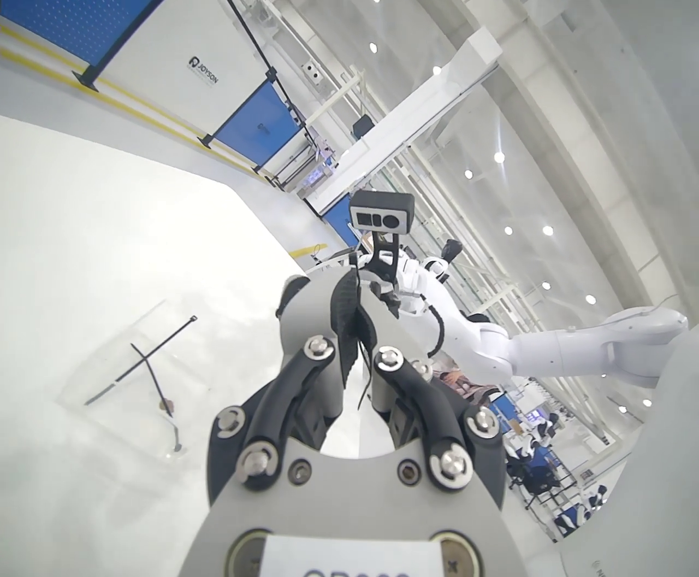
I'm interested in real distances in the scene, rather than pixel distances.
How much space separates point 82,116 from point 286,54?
4130 mm

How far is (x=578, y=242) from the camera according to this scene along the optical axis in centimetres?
428.5

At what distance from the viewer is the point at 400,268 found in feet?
1.213

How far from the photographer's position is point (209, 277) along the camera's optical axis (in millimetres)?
381

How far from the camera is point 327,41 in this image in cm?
450.6

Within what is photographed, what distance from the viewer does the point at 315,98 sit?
15.678ft

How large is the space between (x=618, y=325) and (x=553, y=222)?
5.100m

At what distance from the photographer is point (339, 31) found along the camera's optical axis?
4.470 m

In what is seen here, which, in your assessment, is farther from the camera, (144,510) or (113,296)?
(113,296)

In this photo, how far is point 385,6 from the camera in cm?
396.7

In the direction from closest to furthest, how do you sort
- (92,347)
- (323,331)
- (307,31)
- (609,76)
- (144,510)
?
(323,331) → (144,510) → (92,347) → (609,76) → (307,31)

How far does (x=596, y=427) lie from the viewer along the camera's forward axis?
14.919 feet

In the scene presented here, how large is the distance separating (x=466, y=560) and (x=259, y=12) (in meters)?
5.995

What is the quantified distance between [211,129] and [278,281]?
10.914ft

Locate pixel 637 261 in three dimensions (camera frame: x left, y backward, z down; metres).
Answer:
(-4.046, -3.444, -0.392)

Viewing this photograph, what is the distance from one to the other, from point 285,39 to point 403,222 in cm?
576.0

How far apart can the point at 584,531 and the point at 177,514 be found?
1.597 ft

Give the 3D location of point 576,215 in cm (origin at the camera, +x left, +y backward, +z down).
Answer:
(-356.5, -402.9, -117.9)

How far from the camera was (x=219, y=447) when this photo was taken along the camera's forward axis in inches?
2.59

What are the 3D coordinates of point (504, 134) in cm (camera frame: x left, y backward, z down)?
(-241.6, -410.6, -251.1)

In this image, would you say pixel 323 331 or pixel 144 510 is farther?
pixel 144 510

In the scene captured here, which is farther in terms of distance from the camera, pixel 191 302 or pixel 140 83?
pixel 140 83

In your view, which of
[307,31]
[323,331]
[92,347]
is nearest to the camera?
[323,331]
